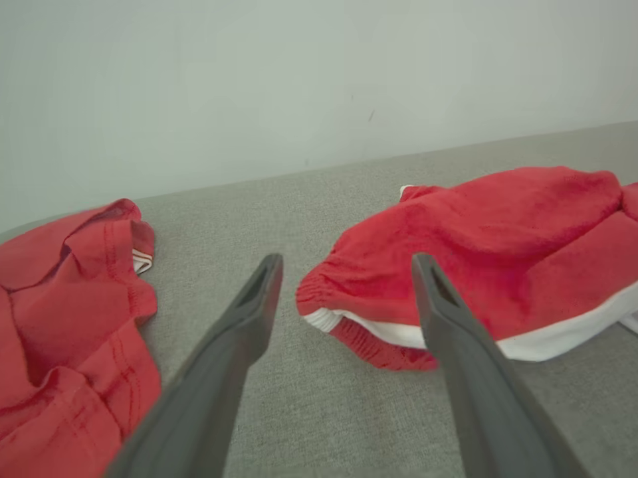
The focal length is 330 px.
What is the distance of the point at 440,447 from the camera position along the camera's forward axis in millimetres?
155

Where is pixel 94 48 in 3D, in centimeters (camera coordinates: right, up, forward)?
(-27.8, 23.6, 40.0)

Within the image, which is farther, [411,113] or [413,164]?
[411,113]

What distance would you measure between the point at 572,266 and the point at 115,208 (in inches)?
12.35

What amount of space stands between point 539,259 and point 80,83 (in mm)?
539

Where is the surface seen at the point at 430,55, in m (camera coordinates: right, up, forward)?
(0.172, 0.287, 0.483)

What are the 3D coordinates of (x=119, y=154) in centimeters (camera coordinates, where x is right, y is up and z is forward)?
(-29.1, 12.4, 48.4)

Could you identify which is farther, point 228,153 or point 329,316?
point 228,153

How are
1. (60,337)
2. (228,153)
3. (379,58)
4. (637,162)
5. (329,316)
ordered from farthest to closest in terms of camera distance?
(228,153) > (379,58) > (637,162) > (60,337) > (329,316)

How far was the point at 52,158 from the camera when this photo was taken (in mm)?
469

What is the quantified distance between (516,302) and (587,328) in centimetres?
3.3

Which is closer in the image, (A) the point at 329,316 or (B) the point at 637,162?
(A) the point at 329,316

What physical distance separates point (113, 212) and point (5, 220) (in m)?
0.398

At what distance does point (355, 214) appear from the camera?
0.294 metres

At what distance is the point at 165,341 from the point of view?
0.703 ft

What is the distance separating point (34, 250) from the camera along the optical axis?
238 mm

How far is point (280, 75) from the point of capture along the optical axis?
46.2cm

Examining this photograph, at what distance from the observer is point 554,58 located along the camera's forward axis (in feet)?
1.709

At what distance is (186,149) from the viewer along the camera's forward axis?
0.500 metres

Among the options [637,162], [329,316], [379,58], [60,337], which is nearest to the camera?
[329,316]

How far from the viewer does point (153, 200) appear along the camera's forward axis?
37.1 centimetres

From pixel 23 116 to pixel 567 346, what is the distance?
618mm

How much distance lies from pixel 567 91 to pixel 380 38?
40.1cm
